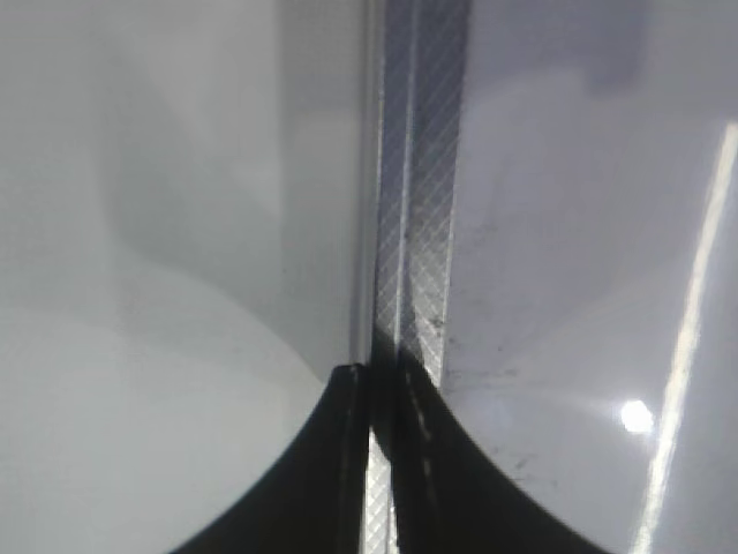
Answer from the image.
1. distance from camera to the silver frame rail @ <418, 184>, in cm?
11.3 cm
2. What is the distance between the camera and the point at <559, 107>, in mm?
113 mm
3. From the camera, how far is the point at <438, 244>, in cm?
11.8 cm
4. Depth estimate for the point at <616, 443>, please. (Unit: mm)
144 mm
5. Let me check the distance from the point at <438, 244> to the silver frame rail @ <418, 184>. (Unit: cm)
1.4 cm
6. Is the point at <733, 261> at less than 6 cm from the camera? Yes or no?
no
